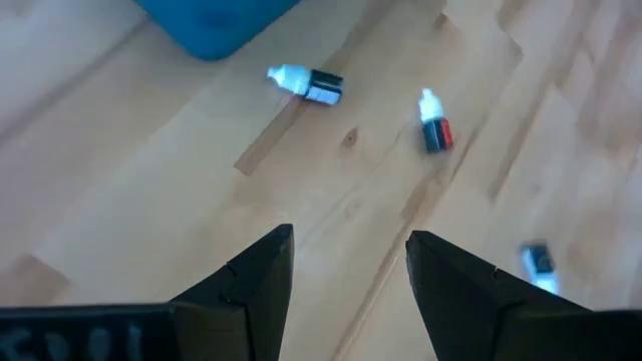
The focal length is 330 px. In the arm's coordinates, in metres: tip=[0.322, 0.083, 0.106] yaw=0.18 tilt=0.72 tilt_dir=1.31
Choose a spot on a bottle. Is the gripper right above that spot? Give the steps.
Bottle: at (315, 84)
Spot straight below the gripper: (284, 257)
Offset right in the image ≈ 0.009 m
Offset up in the image ≈ 0.106 m
Image right, in the arm's axes = (cos(yaw), sin(yaw)) = (cos(0.18), sin(0.18)) = (0.984, 0.179)
Image up, in the arm's axes = (-sin(yaw), cos(yaw)) = (-0.179, 0.984)
Move = offset right * image right + offset up * image up = 0.009 * (0.984, 0.179) + 0.106 * (-0.179, 0.984) = (-0.010, 0.106) m
New position = tip + move = (0.322, 0.083) + (-0.010, 0.106) = (0.312, 0.189) m
Length of the move = sqrt((-0.010)^2 + 0.106^2) = 0.106 m
Lined up (within 0.02 m)? 0.106 >= 0.02, so no
